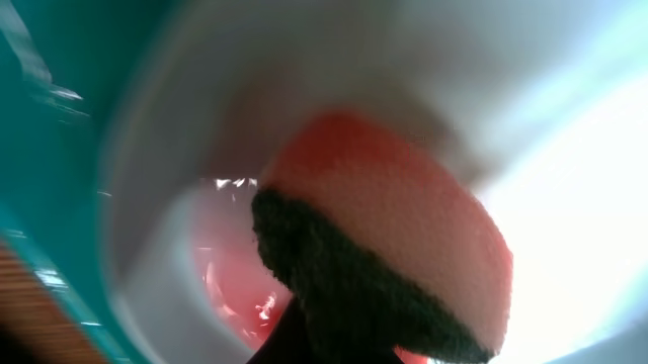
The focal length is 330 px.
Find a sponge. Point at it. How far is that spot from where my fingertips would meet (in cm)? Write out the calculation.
Where the fingertips would meet: pixel (322, 298), depth ≈ 9.5 cm
Sponge: pixel (383, 248), depth ≈ 6.4 cm
Ahead = object depth − fingertip depth = 6.4 − 9.5 = -3.1 cm
Right of the fingertips ≈ 1.2 cm
Down from the fingertips ≈ -2.1 cm
Straight-line distance = √(ahead² + right² + down²) = √((-3.1)² + 1.2² + (-2.1)²) = 3.9 cm
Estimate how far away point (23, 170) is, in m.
0.07
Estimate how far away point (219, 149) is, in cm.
7.2
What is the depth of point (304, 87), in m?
0.07
